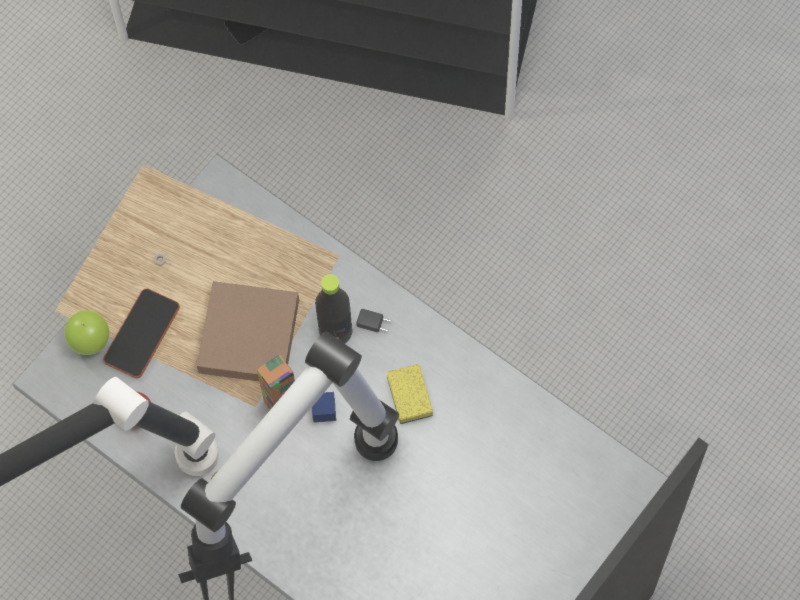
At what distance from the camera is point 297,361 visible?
3.982 meters

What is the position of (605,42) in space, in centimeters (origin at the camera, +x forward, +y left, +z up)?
(505.9, -46.5, 58.3)

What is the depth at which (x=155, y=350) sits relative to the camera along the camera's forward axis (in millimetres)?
3986

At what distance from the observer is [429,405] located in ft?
12.860

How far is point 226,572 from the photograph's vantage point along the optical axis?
3546 mm

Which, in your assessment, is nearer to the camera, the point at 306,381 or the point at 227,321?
the point at 306,381

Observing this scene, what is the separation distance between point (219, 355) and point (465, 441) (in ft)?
1.508

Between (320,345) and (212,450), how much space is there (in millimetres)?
636

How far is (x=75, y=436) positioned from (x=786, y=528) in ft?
5.948

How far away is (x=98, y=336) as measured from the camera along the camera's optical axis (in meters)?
3.938

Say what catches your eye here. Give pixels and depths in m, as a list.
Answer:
- sponge [409,393]: 3.929 m

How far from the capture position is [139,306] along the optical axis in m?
4.016

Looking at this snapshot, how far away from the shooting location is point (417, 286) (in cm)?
484.6

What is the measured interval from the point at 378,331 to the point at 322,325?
0.419 feet

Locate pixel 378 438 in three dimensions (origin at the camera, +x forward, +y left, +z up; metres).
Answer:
(3.783, 0.036, -0.235)

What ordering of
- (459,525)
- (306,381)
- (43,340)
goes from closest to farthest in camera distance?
1. (306,381)
2. (459,525)
3. (43,340)

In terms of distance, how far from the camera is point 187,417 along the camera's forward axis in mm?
3797

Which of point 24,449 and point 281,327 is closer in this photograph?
point 24,449
